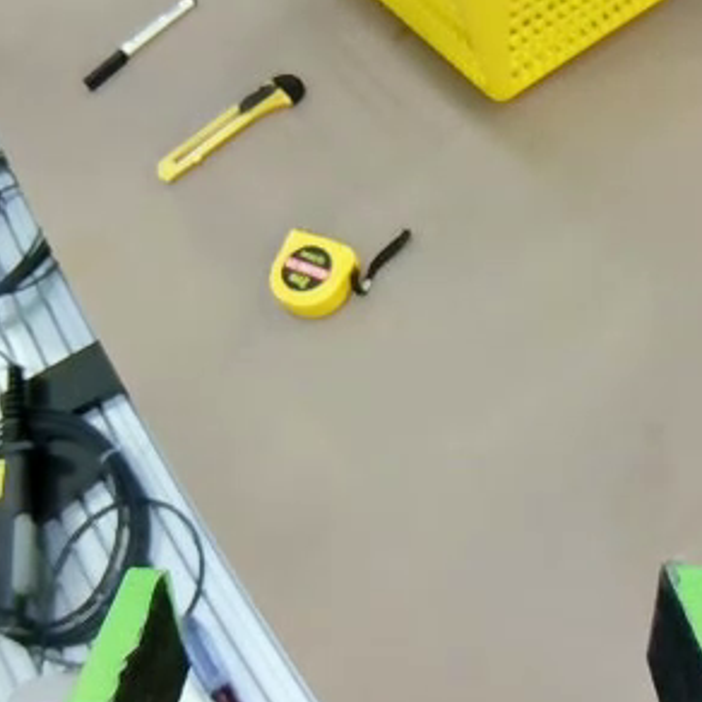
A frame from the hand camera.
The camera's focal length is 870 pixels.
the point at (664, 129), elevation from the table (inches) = 0.0
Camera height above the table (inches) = 21.6
